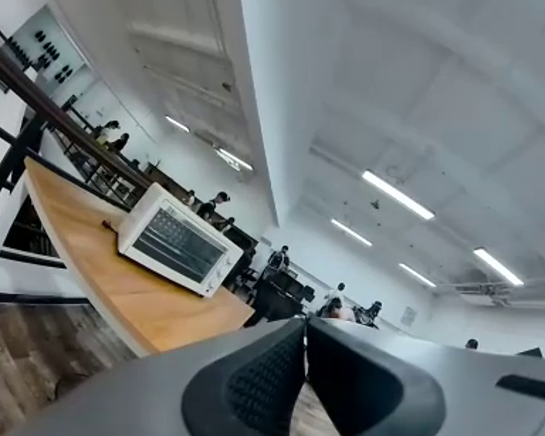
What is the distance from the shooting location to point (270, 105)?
2017 millimetres

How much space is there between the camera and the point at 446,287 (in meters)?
4.364

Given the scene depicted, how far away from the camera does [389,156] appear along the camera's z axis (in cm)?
314.7

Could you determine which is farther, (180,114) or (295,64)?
(180,114)

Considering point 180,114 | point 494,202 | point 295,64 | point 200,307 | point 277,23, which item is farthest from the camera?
point 180,114

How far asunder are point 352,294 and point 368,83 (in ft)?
16.598

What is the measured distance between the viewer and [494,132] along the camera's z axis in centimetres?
166.6

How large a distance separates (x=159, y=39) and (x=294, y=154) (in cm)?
400.3

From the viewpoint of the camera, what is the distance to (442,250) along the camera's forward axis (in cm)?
406.7

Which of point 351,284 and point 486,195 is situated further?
point 351,284

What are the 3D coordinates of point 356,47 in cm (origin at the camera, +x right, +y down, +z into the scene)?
(97.2, -210.8, 208.4)

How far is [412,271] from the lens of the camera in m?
4.998

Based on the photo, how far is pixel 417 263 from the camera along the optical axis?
5099 mm

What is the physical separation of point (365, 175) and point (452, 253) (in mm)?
3373

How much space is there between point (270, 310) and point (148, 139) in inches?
261.16

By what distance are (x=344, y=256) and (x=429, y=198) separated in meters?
2.953

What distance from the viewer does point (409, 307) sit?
5181 millimetres

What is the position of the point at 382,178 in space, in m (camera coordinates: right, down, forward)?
(1.431, -0.529, 2.553)

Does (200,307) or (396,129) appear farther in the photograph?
(396,129)

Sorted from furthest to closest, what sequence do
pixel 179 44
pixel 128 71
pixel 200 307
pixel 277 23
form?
1. pixel 128 71
2. pixel 179 44
3. pixel 277 23
4. pixel 200 307

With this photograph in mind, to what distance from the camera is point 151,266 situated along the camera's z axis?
2.292 ft

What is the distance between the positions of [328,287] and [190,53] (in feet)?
20.968

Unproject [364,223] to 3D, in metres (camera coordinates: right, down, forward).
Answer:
(2.414, 0.154, 5.341)
